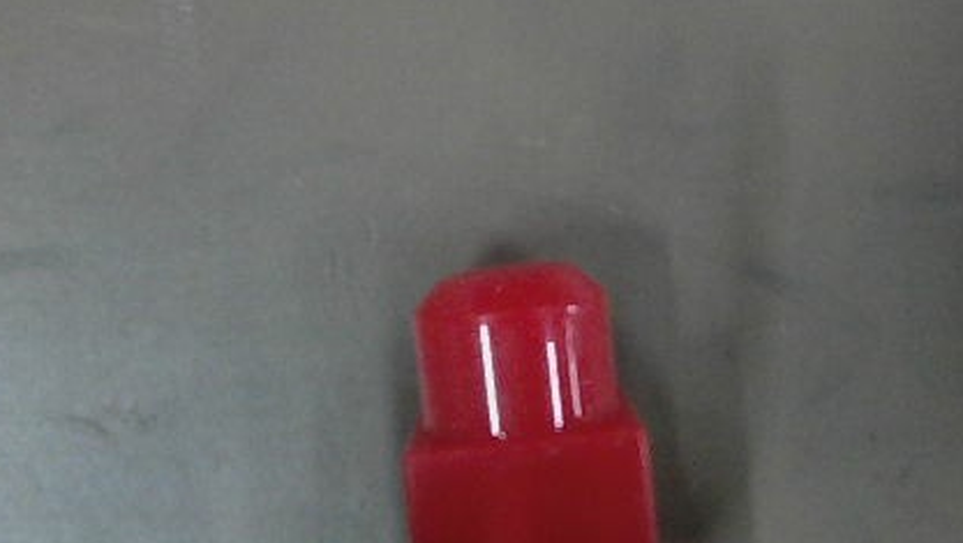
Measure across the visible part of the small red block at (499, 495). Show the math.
Physical span ~ 3.0 cm
Edges: (410, 506), (649, 479)
Span in pixels = sqrt((649 - 410)**2 + (506 - 479)**2) = 241 px
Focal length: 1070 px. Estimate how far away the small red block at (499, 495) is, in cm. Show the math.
Distance = focal length * physical span / span in pixels = 1070 * 3.0 / 241 = 13.3 cm
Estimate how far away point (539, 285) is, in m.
0.141
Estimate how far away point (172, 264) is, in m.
0.157
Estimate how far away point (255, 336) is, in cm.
15.9
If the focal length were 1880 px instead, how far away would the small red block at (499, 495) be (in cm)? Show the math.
Distance = focal length * physical span / span in pixels = 1880 * 3.0 / 241 = 23.4 cm
